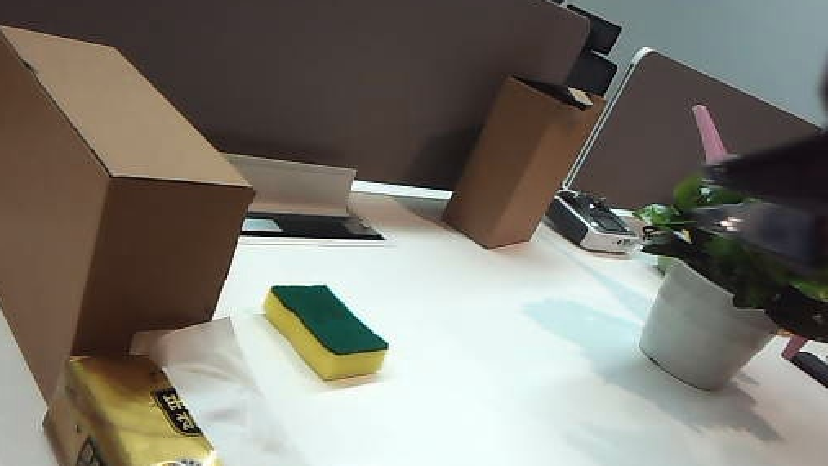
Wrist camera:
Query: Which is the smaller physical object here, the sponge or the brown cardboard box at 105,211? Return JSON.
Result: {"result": "sponge"}
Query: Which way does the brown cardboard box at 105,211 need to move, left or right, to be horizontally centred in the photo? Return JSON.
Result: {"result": "right"}
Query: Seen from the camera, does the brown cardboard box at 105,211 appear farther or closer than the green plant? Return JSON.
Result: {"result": "closer"}
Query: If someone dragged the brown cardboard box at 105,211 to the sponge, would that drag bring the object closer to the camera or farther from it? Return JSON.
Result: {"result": "farther"}
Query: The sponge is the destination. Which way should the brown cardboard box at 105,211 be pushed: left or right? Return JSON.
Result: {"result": "right"}
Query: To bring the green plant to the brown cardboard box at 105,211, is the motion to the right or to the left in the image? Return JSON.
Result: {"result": "left"}
